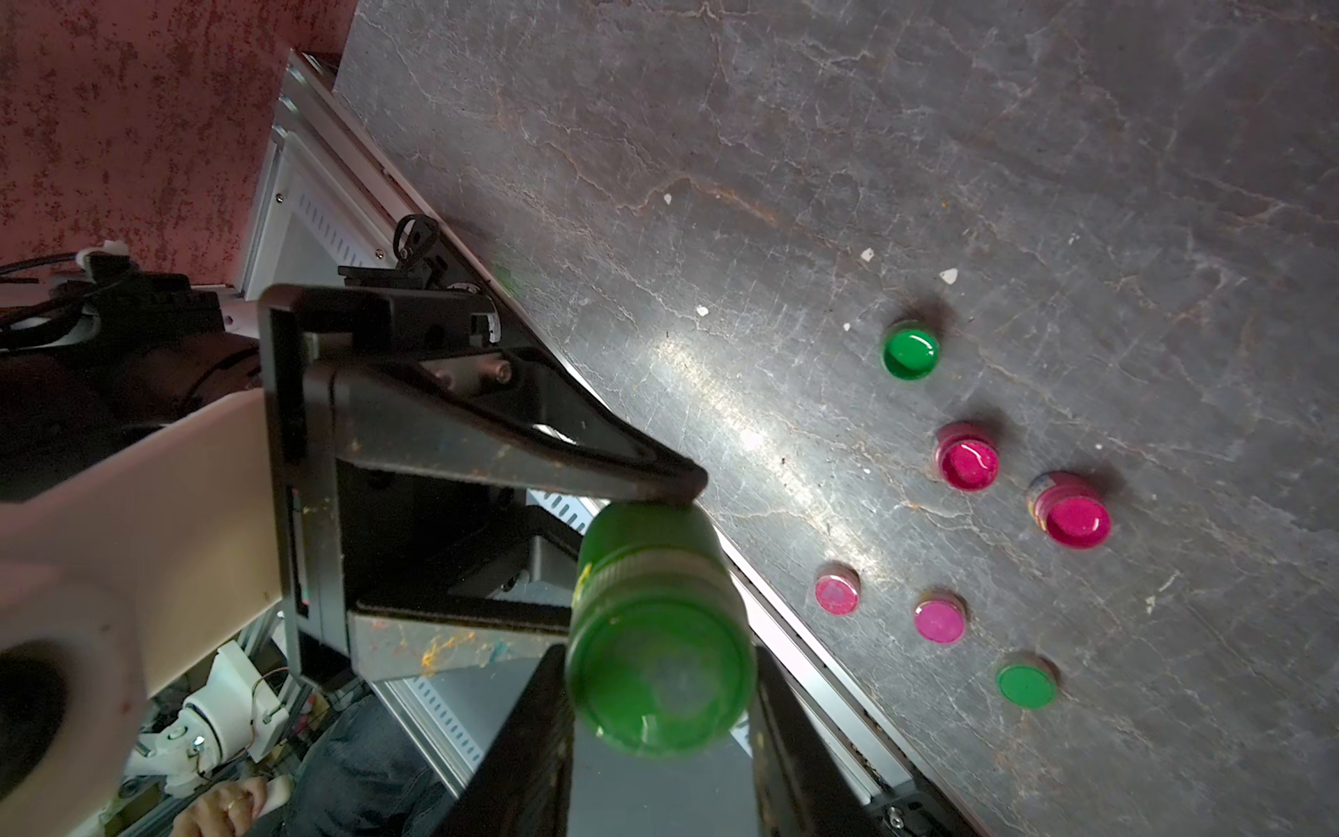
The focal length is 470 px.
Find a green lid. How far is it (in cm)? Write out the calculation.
Location: (909, 341)
Endpoints: (910, 321), (910, 379)
Size in the image = 379 - 321 = 58 px
Actual size ≈ 3.2 cm
Depth = focal length × actual size / size in the image = 470 × 3.2 / 58 = 25.9 cm
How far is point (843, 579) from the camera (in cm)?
34.6
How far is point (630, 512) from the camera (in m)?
0.103
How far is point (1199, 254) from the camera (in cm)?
23.9
